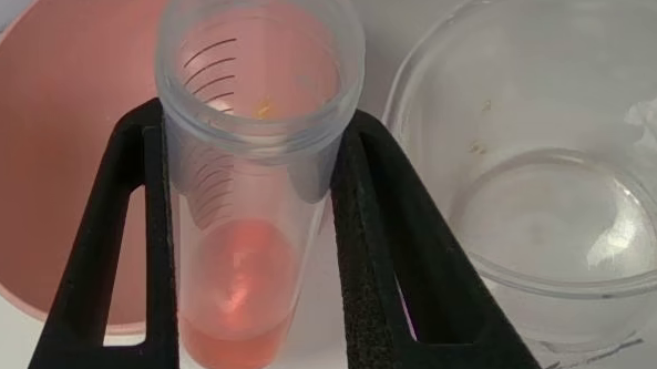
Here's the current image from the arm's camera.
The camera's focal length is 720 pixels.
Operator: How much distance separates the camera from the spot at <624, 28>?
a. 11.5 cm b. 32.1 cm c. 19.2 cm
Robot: c
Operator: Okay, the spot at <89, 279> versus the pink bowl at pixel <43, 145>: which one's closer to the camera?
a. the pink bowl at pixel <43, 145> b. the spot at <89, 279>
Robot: b
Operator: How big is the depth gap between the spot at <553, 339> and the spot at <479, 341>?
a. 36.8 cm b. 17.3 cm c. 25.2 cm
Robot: b
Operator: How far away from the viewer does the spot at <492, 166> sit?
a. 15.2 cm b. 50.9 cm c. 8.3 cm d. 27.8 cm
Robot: d
